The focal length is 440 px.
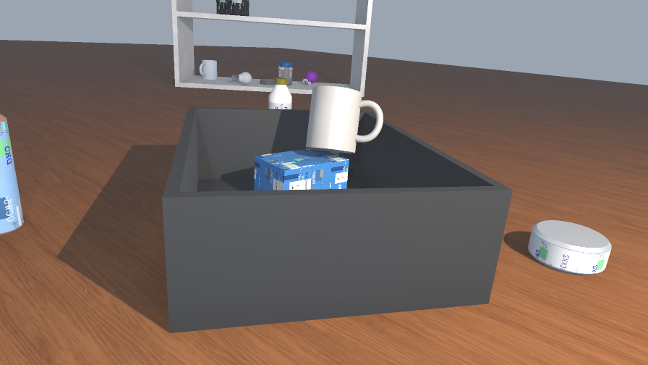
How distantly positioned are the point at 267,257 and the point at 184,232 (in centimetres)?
7.0

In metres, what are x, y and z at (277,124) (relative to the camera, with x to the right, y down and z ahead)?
(-0.077, -0.095, 0.723)

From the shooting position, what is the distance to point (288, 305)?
38.2 centimetres

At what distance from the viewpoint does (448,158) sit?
49.1 centimetres

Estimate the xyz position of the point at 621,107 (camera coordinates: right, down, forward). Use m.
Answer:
(1.437, -0.361, 2.121)

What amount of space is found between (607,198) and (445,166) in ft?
1.54

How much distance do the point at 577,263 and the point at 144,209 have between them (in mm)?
544

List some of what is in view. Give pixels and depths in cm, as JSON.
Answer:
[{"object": "box", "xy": [300, 171], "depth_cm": 60.0}, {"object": "can", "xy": [569, 247], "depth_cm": 49.6}, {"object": "mug", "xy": [338, 119], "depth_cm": 61.8}]

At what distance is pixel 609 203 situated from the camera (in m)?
0.75

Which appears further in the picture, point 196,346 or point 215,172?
point 215,172

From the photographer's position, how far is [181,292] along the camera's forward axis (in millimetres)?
354

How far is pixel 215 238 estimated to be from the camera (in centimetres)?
34.6

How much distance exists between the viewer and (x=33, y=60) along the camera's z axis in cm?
242.2

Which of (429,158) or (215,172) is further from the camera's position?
(215,172)

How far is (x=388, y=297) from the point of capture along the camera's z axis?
15.91 inches

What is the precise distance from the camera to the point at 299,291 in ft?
1.25

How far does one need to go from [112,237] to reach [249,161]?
0.27 meters

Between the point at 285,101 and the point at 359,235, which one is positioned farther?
the point at 285,101
